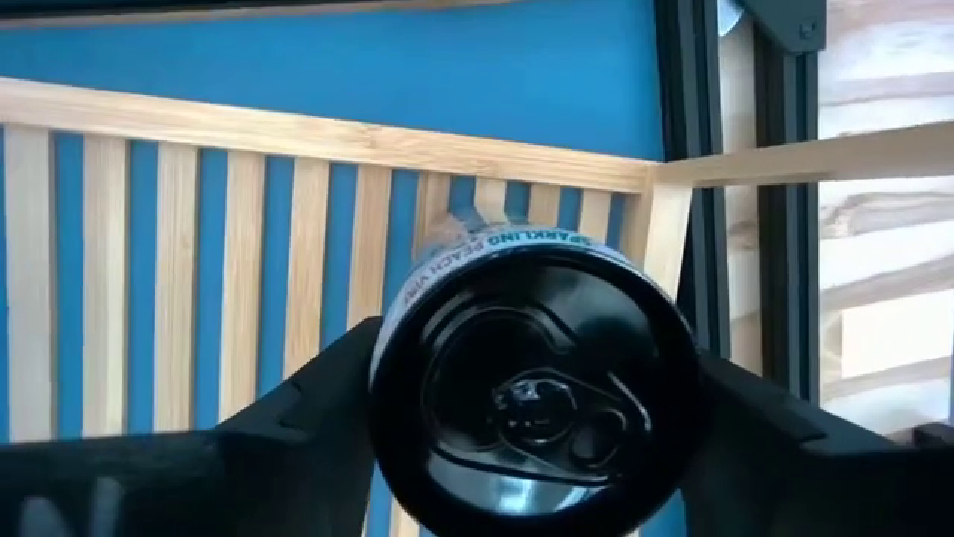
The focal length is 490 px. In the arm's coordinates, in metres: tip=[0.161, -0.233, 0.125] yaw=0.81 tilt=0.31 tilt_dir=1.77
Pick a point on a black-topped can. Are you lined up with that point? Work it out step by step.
Black-topped can: at (538, 422)
Where the gripper would land: (527, 353)
Gap right in the picture: about -0.006 m, ignoring height (the point only appears right of the landing spot because of the viewpoint)
Gap up in the picture: about -0.003 m
Picture right, in the arm's axes = (cos(yaw), sin(yaw)) = (cos(0.81), sin(0.81)) = (0.689, 0.724)
Picture up, in the arm's axes = (-sin(yaw), cos(yaw)) = (-0.724, 0.689)
Move = gap right * picture right + gap up * picture up = -0.006 * (0.689, 0.724) + (-0.003) * (-0.724, 0.689) = (-0.002, -0.006) m
New position = tip + move = (0.161, -0.233) + (-0.002, -0.006) = (0.159, -0.239) m
Length of the move = sqrt((-0.002)^2 + (-0.006)^2) = 0.006 m
Lined up (within 0.02 m)? 0.006 < 0.02, so yes
